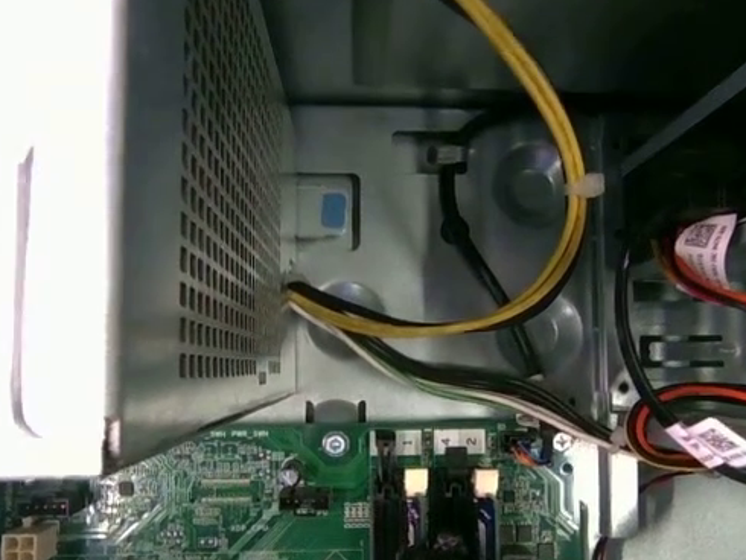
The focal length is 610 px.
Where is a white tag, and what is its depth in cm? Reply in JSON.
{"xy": [704, 241], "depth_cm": 14.1}
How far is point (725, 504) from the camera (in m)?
0.21
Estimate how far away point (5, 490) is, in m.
0.18
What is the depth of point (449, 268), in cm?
20.6
